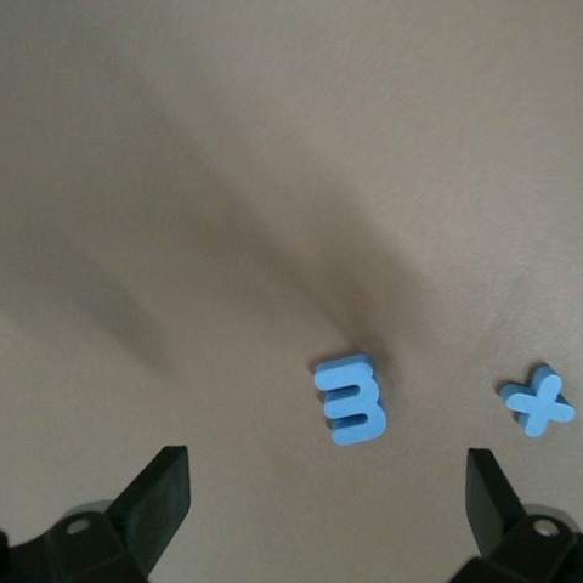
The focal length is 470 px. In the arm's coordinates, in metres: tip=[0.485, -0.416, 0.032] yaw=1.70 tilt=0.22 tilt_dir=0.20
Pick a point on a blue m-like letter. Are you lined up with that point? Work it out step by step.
Blue m-like letter: at (354, 398)
Spot straight below the gripper: (331, 421)
Error right in the picture ≈ 0.009 m
Error up in the picture ≈ 0.011 m
Picture right, in the arm's axes = (cos(yaw), sin(yaw)) = (cos(1.70), sin(1.70)) = (-0.129, 0.992)
Picture up, in the arm's axes = (-sin(yaw), cos(yaw)) = (-0.992, -0.129)
Move = error right × picture right + error up × picture up = 0.009 × (-0.129, 0.992) + 0.011 × (-0.992, -0.129) = (-0.012, 0.008) m
Target = tip + move = (0.485, -0.416) + (-0.012, 0.008) = (0.473, -0.408) m
Distance to move = √((-0.012)² + 0.008²) = 0.014 m
Lined up (within 0.02 m)? 0.014 < 0.02, so yes
